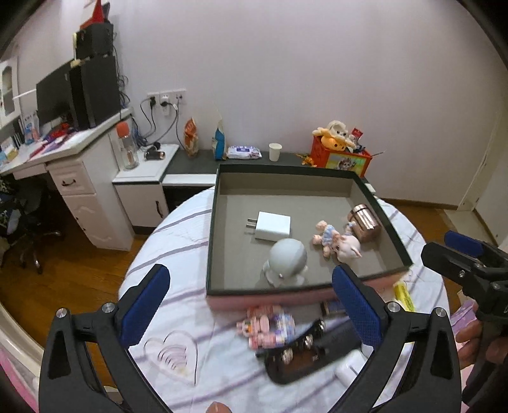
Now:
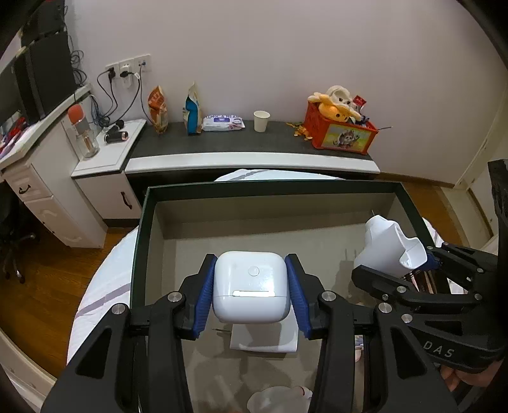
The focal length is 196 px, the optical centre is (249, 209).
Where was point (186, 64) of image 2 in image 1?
[215, 101]
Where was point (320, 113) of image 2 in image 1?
[322, 145]
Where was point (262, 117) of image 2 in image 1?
[275, 148]
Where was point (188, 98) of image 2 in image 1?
[217, 129]
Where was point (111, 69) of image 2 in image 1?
[152, 98]
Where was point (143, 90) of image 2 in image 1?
[179, 119]
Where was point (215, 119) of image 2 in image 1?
[237, 149]
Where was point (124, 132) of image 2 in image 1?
[162, 152]
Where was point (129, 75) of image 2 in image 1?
[168, 105]
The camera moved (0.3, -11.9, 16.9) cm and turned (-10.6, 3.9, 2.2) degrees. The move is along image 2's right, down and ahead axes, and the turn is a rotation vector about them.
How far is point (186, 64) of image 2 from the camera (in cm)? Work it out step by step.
Match in image 1: (215, 101)
Lens distortion: too large to triangulate
Depth by eye: about 67.3 cm
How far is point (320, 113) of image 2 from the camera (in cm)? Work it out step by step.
Match in image 1: (322, 145)
Lens distortion: too large to triangulate
Depth by eye: about 75.5 cm
